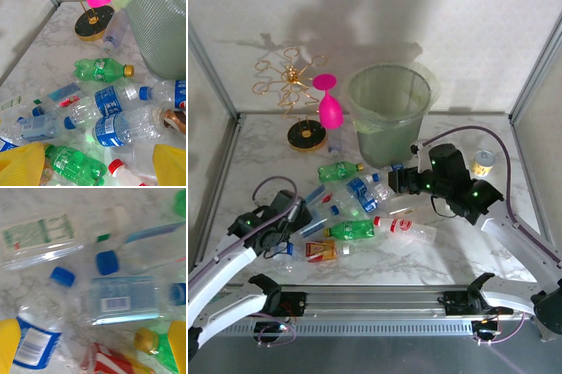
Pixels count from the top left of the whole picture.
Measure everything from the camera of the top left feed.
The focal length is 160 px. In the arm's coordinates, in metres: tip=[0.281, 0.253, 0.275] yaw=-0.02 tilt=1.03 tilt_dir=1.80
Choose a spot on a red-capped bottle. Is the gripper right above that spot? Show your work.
Red-capped bottle: at (124, 175)
Where the gripper would land: (147, 174)
Gap right in the image ≈ -0.051 m
Gap up in the image ≈ 0.003 m
Image right, in the arm's axes = (cos(yaw), sin(yaw)) = (cos(-0.02), sin(-0.02)) = (1.000, -0.020)
Image up, in the arm's axes = (-sin(yaw), cos(yaw)) = (0.020, 1.000)
Move = gap right × image right + gap up × image up = -0.051 × (1.000, -0.020) + 0.003 × (0.020, 1.000) = (-0.051, 0.004) m
Goal = tip + move = (0.281, 0.253) + (-0.051, 0.004) = (0.230, 0.257) m
Distance to move = √((-0.051)² + 0.004²) = 0.051 m
Lined up (within 0.02 m)? 0.051 ≥ 0.02, so no
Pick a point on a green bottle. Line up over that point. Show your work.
Green bottle: at (71, 162)
Where the gripper would land: (147, 174)
Gap right in the image ≈ -0.138 m
Gap up in the image ≈ 0.023 m
Image right, in the arm's axes = (cos(yaw), sin(yaw)) = (cos(-0.02), sin(-0.02)) = (1.000, -0.020)
Image up, in the arm's axes = (-sin(yaw), cos(yaw)) = (0.020, 1.000)
Move = gap right × image right + gap up × image up = -0.138 × (1.000, -0.020) + 0.023 × (0.020, 1.000) = (-0.138, 0.026) m
Goal = tip + move = (0.281, 0.253) + (-0.138, 0.026) = (0.143, 0.279) m
Distance to move = √((-0.138)² + 0.026²) = 0.140 m
Lined up before the move (within 0.02 m)? 0.140 ≥ 0.02, so no
